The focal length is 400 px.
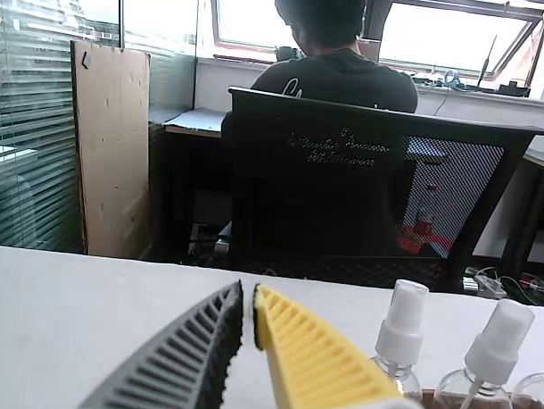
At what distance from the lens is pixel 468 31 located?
7.083 ft

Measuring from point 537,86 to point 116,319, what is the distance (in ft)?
7.89

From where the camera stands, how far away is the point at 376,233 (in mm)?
726

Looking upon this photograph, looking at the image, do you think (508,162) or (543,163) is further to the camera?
(543,163)

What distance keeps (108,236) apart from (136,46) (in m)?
0.61

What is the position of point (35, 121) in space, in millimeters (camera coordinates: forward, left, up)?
(863, 503, 175)

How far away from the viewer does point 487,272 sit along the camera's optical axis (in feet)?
7.21

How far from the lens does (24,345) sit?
1.173ft

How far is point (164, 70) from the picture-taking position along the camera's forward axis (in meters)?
1.59

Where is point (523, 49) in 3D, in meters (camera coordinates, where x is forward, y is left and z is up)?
(2.153, -1.344, 0.828)

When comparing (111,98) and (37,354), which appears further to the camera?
(111,98)

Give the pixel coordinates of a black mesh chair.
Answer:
(373, 188)

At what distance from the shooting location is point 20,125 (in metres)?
0.82

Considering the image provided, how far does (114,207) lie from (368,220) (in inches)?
31.59

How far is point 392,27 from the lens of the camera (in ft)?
7.20

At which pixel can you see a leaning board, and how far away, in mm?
(110, 152), 1141 mm

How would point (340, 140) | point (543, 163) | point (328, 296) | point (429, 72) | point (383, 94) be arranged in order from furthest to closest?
point (429, 72), point (543, 163), point (383, 94), point (340, 140), point (328, 296)

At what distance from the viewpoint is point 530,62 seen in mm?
2142

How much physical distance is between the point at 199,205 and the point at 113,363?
1.79 meters
